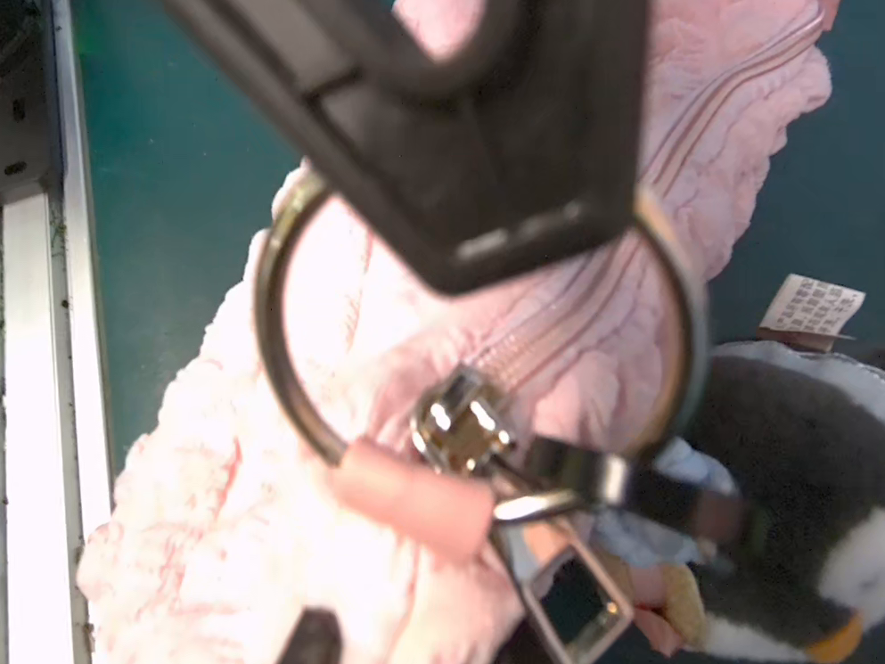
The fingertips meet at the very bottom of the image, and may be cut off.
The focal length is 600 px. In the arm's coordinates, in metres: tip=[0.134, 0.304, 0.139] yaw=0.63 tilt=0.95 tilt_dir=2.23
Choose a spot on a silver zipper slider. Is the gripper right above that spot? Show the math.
Silver zipper slider: pixel (462, 422)
Spot straight below the gripper: (422, 642)
Gap right in the picture ≈ 0.006 m
Gap up in the picture ≈ 0.027 m
Picture right, in the arm's axes = (cos(yaw), sin(yaw)) = (cos(0.63), sin(0.63)) = (0.808, 0.589)
Picture up, in the arm's axes = (-sin(yaw), cos(yaw)) = (-0.589, 0.808)
Move = gap right × picture right + gap up × picture up = 0.006 × (0.808, 0.589) + 0.027 × (-0.589, 0.808) = (-0.011, 0.025) m
Goal = tip + move = (0.134, 0.304) + (-0.011, 0.025) = (0.123, 0.329) m
Distance to move = √((-0.011)² + 0.025²) = 0.027 m
Lined up (within 0.02 m)? 0.027 ≥ 0.02, so no
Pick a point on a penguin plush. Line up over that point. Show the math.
Penguin plush: pixel (814, 489)
Spot straight below the gripper: (422, 642)
Gap right in the picture ≈ 0.095 m
Gap up in the picture ≈ 0.030 m
Picture right, in the arm's axes = (cos(yaw), sin(yaw)) = (cos(0.63), sin(0.63)) = (0.808, 0.589)
Picture up, in the arm's axes = (-sin(yaw), cos(yaw)) = (-0.589, 0.808)
Move = gap right × picture right + gap up × picture up = 0.095 × (0.808, 0.589) + 0.030 × (-0.589, 0.808) = (0.059, 0.080) m
Goal = tip + move = (0.134, 0.304) + (0.059, 0.080) = (0.193, 0.384) m
Distance to move = √(0.059² + 0.080²) = 0.099 m
Lined up to begin with (within 0.02 m)? 0.099 ≥ 0.02, so no
